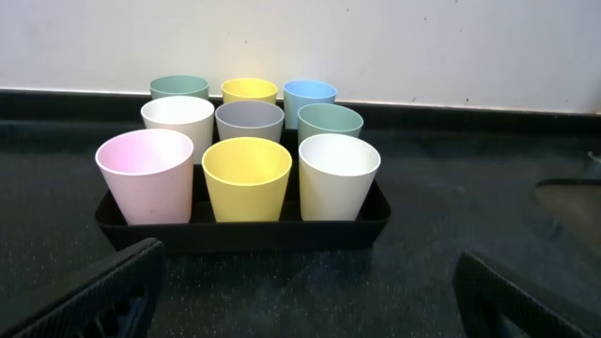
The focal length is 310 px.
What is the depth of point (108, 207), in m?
0.273
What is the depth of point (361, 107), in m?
0.516
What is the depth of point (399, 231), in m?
0.336
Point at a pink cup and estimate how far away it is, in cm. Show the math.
Pixel: (145, 163)
Edge pixels: (143, 130), (147, 224)
Span in the image = sqrt((147 - 143)^2 + (224 - 130)^2) = 94 px
True span: about 8.8 cm
Distance from the camera = focal length * true span / span in the image = 310 * 8.8 / 94 = 29.0 cm
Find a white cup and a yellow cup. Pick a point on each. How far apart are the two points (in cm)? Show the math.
White cup: at (339, 158), depth: about 32.3 cm
Yellow cup: at (247, 162), depth: about 30.6 cm
Difference in the image plane: about 9.5 cm
Depth difference = 32.3 - 30.6 = 1.7 cm
Distance = sqrt(difference in the image plane^2 + depth difference^2) = sqrt(9.5^2 + 1.7^2) = 9.7 cm
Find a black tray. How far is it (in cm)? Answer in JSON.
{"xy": [205, 236], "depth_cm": 26.8}
